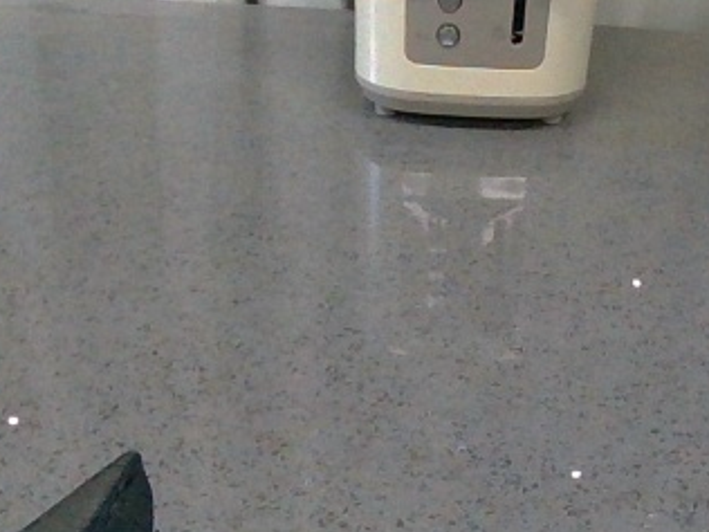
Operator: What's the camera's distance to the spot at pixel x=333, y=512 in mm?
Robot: 289
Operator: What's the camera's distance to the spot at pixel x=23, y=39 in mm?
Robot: 754
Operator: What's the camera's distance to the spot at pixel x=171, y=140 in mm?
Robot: 569
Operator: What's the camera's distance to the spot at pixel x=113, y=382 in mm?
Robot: 353
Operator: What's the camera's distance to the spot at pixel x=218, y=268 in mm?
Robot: 429
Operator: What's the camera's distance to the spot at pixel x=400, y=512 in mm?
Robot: 288
